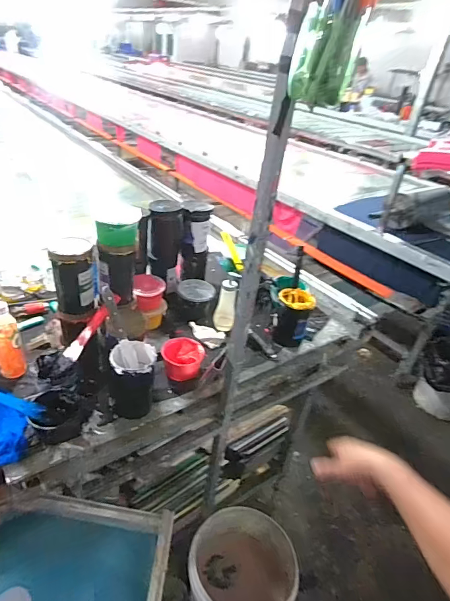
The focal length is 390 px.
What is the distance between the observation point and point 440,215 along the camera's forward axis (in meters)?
2.404

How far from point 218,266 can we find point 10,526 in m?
1.134

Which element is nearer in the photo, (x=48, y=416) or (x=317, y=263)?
(x=48, y=416)

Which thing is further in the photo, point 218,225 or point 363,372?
point 363,372

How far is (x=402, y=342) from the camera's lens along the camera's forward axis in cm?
223.0

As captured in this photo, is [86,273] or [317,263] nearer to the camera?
[86,273]

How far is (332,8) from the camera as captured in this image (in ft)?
1.703

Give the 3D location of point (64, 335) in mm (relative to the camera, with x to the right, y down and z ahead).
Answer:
(-441, 95, 1040)

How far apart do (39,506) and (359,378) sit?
6.539 feet

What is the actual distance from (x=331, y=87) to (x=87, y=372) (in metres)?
0.870

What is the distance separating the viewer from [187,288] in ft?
4.321

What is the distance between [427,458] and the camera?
2269 mm

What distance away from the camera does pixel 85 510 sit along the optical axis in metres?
0.848

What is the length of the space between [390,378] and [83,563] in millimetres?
1990

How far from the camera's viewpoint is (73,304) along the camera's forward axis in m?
0.976

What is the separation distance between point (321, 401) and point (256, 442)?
0.667 meters

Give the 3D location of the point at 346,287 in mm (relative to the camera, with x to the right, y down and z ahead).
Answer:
(732, -78, 2475)

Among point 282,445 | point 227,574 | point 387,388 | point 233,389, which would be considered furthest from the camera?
point 387,388

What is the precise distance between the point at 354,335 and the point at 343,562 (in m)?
0.915

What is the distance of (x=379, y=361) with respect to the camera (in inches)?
92.94

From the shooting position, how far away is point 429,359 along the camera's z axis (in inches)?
83.38

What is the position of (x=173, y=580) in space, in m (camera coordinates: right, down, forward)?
(-0.173, 0.924, 1.293)

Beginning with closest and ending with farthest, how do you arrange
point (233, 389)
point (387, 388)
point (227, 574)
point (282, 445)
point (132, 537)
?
point (132, 537) → point (233, 389) → point (227, 574) → point (282, 445) → point (387, 388)
